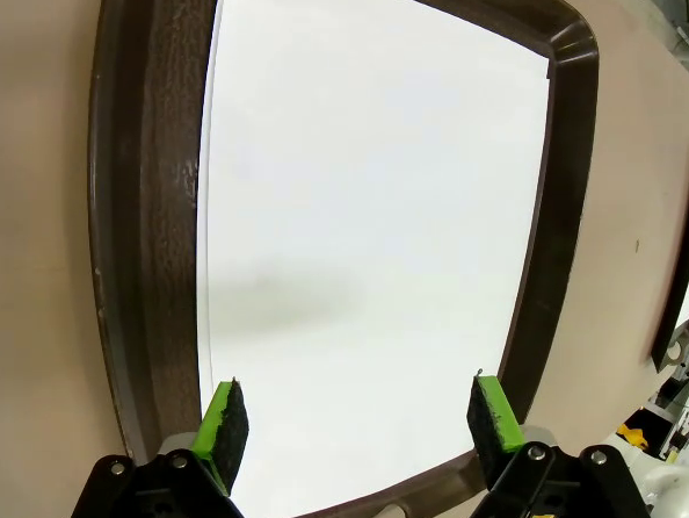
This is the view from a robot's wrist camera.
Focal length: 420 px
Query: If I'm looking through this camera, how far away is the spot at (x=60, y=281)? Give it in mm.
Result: From the lens, the spot at (x=60, y=281) is about 149 millimeters away.
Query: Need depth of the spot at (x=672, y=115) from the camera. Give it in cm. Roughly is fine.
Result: The estimated depth of the spot at (x=672, y=115) from the camera is 38 centimeters.
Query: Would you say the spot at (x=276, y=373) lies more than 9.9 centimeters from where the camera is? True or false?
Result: true
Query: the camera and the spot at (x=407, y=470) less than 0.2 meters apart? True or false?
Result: false
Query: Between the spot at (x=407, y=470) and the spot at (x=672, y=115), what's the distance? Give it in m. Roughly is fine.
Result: The estimated distance from the spot at (x=672, y=115) to the spot at (x=407, y=470) is 0.50 meters.
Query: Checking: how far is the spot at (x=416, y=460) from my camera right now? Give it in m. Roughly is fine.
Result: From the lens, the spot at (x=416, y=460) is about 0.29 meters away.
